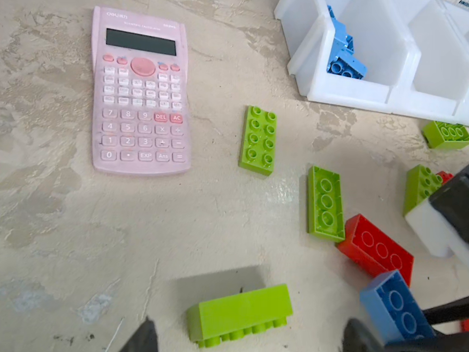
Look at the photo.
Suppose the arm on whichever side of the frame is closer handles the pink calculator. Is that the left-side arm?

yes

If a line-scan sensor read this frame column by column starting from the left edge, which would it capture first, the pink calculator or the red lego at (367, 244)?

the pink calculator

Suppose two copies of the blue lego at (385, 298) slid sideways at the same speed in opposite directions. Which way, right or left, is the one that exits the photo first going?

right

From which side should air be blown at the red lego at (367, 244) to move it away from the photo's middle, left or right?

left

